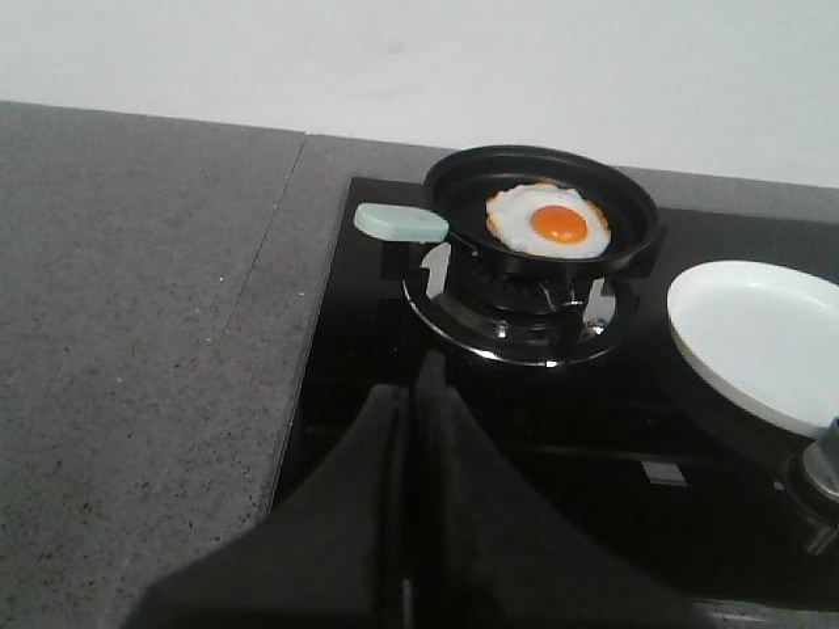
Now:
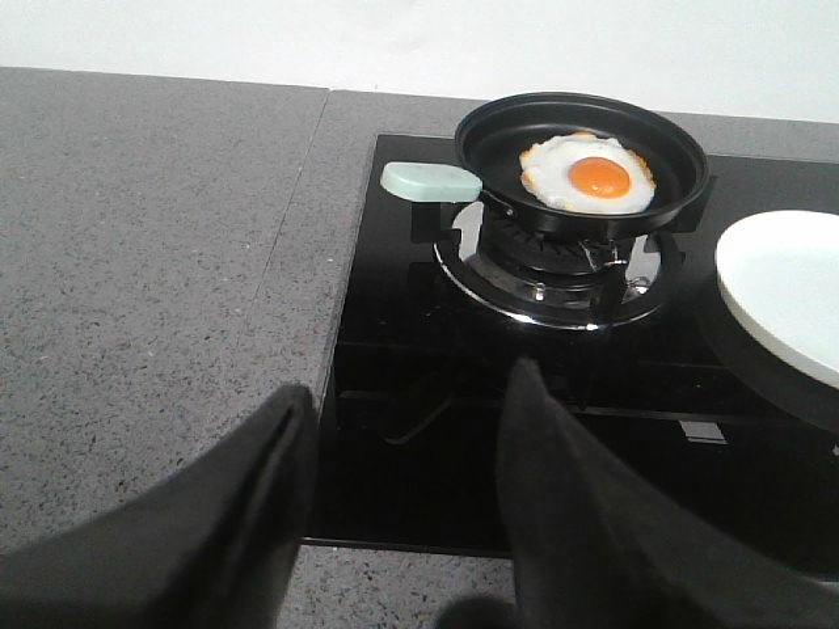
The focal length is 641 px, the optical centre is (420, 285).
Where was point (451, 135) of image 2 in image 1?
[422, 180]
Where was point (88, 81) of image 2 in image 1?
[68, 116]
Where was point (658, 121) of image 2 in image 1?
[613, 174]
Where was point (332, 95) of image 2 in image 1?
[308, 138]
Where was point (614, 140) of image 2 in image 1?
[573, 191]
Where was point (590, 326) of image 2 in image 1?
[549, 363]
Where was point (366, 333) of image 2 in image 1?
[334, 365]
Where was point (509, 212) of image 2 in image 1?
[474, 254]
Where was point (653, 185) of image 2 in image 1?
[609, 233]
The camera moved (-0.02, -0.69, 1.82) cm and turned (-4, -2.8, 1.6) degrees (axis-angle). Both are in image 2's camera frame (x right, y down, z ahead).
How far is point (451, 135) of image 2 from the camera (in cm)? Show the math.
Same point in image 1: (422, 180)
Lens distortion: small
Corrected for the turn = (422, 180) rotated by (4, 2.8, -1.6) degrees = (450, 133)
Parallax in y = 133 − 135 = -2 px, too small to triangulate
Estimated depth ≈ 62.6 cm
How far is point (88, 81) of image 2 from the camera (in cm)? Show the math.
Same point in image 1: (68, 116)
Lens distortion: small
Corrected for the turn = (68, 116) rotated by (4, 2.8, -1.6) degrees = (96, 82)
Parallax in x = 96 − 88 = 8 px, too small to triangulate
Estimated depth ≈ 68.3 cm
